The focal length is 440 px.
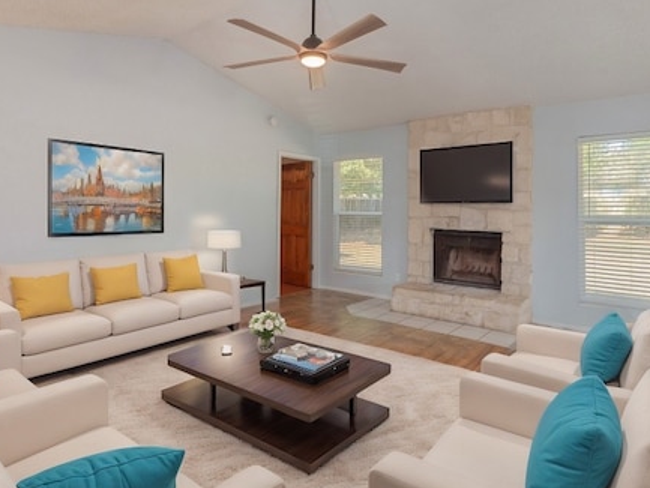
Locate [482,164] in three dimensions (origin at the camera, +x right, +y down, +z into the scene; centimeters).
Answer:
(195, -99, 530)

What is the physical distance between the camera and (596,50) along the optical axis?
12.1 feet

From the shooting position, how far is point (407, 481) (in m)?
1.43

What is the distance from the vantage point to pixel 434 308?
5.41 m

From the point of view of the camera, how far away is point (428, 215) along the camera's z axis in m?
5.91

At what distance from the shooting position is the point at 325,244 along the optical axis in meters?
7.20

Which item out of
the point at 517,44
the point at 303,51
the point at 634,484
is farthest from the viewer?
the point at 517,44

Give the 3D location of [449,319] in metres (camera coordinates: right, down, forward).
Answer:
(1.49, 0.87, 5.29)

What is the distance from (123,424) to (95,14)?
330cm

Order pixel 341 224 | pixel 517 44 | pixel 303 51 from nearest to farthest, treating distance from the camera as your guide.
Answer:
1. pixel 303 51
2. pixel 517 44
3. pixel 341 224

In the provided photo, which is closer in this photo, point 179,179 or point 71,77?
point 71,77

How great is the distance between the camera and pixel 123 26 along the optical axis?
4.21 m

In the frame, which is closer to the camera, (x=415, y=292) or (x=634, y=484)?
(x=634, y=484)

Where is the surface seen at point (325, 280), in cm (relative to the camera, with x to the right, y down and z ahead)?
(1, 56, 729)

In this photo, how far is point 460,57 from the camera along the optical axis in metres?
4.24

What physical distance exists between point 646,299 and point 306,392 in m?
3.86

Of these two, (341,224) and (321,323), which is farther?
(341,224)

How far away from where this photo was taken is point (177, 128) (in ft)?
17.0

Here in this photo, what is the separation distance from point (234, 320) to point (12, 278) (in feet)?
6.59

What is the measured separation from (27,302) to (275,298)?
10.6 ft

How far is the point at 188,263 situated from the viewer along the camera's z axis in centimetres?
487

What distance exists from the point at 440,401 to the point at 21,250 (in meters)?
3.87

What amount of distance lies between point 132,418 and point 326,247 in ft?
14.8
